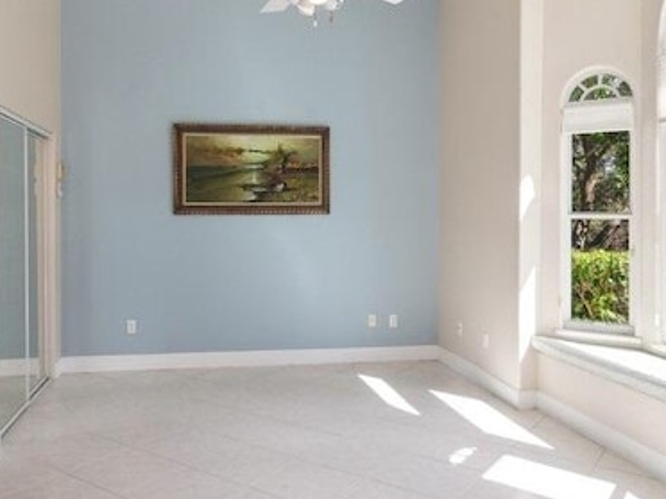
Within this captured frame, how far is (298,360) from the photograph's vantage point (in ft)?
18.4

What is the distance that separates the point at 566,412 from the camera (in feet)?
13.7

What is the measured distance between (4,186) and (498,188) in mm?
3326

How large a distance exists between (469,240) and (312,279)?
1403mm

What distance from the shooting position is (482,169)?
4.90 metres

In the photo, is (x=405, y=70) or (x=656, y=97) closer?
(x=656, y=97)

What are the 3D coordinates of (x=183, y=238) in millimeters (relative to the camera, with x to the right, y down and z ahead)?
(-1277, -97, 5326)

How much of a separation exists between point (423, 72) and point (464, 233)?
1560 millimetres

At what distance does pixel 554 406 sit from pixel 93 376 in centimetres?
348

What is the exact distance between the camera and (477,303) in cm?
507

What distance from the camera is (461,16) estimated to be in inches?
206

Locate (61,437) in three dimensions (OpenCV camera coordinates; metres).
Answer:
(-1.63, 1.12, 3.80)

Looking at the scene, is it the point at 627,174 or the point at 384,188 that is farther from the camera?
the point at 384,188

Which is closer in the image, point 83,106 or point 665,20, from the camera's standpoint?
point 665,20

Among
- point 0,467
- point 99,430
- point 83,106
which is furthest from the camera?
point 83,106

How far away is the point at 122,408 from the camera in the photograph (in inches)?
171

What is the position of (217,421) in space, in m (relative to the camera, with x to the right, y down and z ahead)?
(-0.75, 1.11, 4.14)

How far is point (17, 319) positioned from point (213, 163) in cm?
202

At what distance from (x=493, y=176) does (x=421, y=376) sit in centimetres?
174

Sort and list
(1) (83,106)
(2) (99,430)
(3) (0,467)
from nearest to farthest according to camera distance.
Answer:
(3) (0,467)
(2) (99,430)
(1) (83,106)

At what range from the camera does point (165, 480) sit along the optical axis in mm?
3264

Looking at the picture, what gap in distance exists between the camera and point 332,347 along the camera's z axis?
5676 mm

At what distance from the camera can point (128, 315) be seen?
527cm
